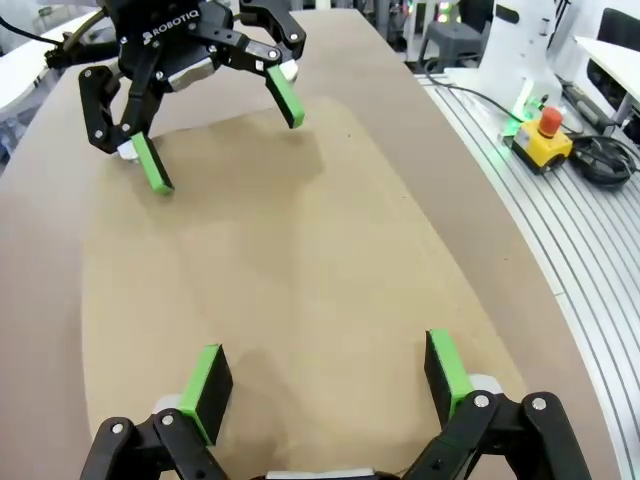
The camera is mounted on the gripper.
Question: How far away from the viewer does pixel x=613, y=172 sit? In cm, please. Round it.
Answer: roughly 50 centimeters

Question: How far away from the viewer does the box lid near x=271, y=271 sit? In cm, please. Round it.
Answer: roughly 17 centimeters

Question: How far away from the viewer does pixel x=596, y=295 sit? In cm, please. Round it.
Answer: roughly 40 centimeters

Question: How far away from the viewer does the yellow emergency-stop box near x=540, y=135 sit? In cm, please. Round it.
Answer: roughly 50 centimeters

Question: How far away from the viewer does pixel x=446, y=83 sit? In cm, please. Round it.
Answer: roughly 68 centimeters

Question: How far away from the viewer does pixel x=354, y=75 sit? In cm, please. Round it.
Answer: roughly 44 centimeters

